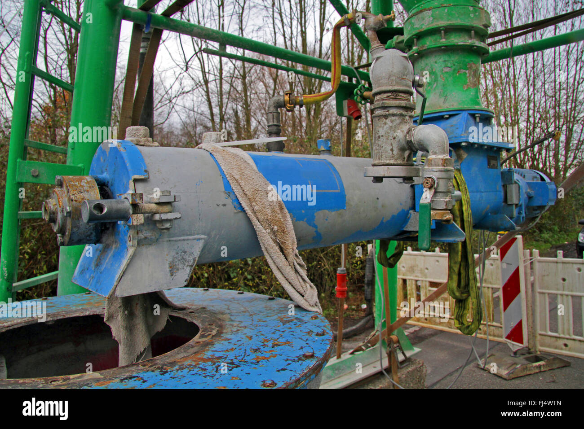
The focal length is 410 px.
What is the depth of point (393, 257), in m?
2.311
